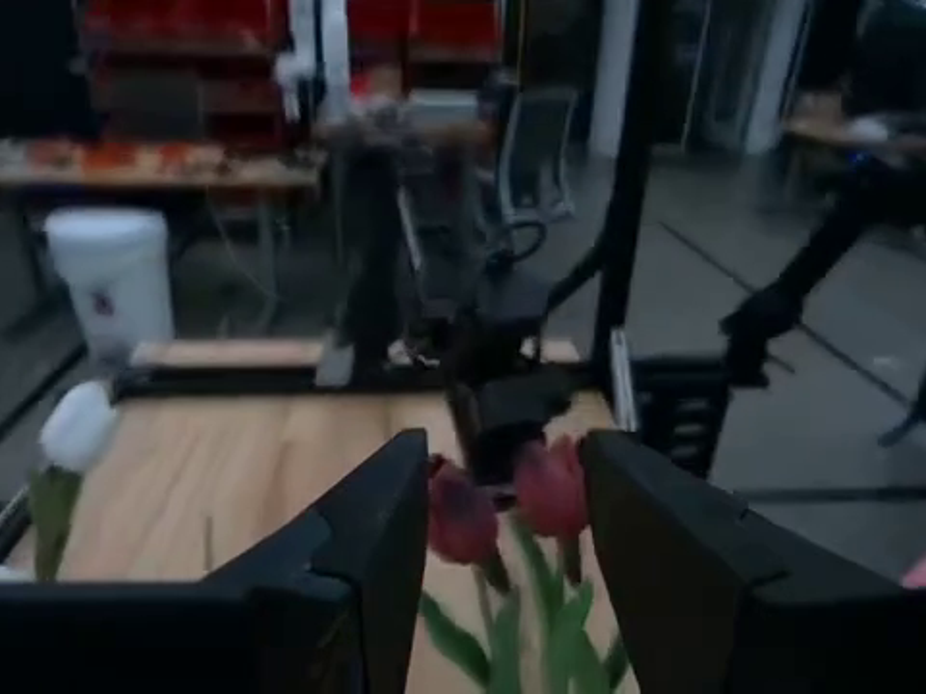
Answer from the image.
Prompt: How long does the white flower located at x=76, y=434 measure from end to end in inches?
Response: 1.9

Prompt: To pick up the white flower located at x=76, y=434, how wide is it across in inches?
Response: 1.3

